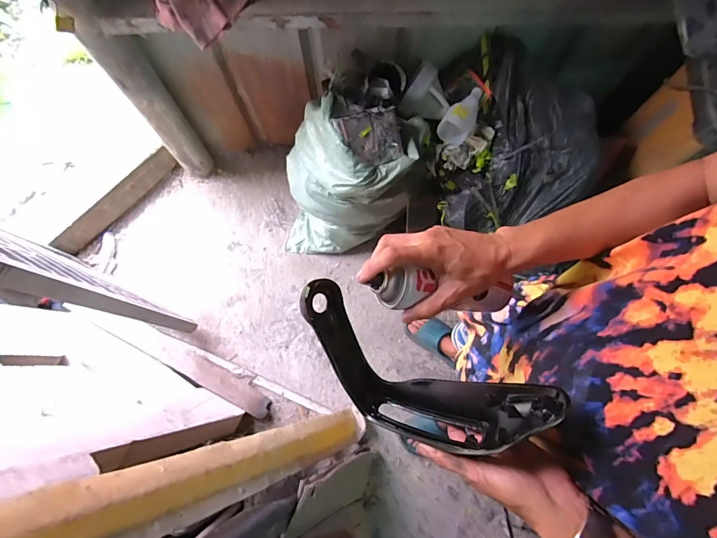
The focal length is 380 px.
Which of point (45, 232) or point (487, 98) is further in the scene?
point (45, 232)

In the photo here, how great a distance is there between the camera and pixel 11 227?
1384 millimetres

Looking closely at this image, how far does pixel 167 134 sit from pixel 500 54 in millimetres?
1082

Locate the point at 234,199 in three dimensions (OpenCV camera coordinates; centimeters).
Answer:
(-51.3, -28.5, 155.7)

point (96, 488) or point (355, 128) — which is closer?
point (96, 488)

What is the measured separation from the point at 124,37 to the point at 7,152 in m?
0.982

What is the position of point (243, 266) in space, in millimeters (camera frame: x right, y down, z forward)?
(-457, -10, 1504)

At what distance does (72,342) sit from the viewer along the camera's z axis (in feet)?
3.711

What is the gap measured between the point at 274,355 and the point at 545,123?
118.9 cm

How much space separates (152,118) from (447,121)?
910 mm

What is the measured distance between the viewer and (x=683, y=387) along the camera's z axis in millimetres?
255

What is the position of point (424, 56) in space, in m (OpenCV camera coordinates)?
(0.196, -0.628, 1.116)

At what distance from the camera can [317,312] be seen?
43.9 cm

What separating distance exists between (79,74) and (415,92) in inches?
57.33

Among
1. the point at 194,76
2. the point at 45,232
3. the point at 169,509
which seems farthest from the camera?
the point at 45,232

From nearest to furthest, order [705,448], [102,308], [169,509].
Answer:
1. [705,448]
2. [169,509]
3. [102,308]

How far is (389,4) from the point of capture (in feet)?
2.872

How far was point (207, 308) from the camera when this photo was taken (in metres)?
1.457

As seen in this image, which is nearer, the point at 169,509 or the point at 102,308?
the point at 169,509

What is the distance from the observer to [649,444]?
270 millimetres

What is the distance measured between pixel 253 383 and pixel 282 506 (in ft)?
1.831

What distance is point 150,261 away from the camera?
5.011 ft

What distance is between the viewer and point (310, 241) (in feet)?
4.948
